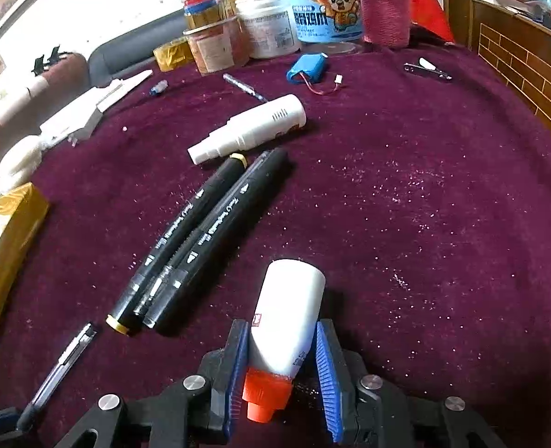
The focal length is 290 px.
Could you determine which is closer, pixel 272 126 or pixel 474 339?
pixel 474 339

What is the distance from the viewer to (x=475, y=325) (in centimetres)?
10.9

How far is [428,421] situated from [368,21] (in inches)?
17.60

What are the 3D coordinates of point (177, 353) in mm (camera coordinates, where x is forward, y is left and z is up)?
(131, 52, -66)

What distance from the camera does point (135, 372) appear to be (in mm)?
127

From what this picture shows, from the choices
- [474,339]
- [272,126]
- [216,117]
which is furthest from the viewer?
[216,117]

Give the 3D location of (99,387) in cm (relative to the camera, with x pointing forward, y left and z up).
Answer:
(12.3, 10.5, -9.2)

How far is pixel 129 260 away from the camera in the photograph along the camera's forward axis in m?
0.181

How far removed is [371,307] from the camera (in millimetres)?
128

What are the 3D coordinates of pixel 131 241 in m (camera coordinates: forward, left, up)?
(0.192, 0.107, -0.011)

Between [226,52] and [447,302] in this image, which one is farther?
[226,52]

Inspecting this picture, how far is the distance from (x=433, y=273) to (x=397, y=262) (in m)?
0.021

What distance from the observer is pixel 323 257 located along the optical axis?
15.2 centimetres

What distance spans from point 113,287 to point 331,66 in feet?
1.095

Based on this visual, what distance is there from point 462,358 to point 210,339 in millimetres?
126

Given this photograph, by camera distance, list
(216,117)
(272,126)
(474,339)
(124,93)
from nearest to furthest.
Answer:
(474,339) < (272,126) < (216,117) < (124,93)

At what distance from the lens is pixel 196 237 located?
6.40 inches

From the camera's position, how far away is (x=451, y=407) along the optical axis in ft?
0.182

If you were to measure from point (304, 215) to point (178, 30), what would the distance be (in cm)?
150.0

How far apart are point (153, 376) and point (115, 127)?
36.1cm

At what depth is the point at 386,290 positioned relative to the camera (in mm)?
132

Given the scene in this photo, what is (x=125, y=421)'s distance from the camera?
5.7 cm
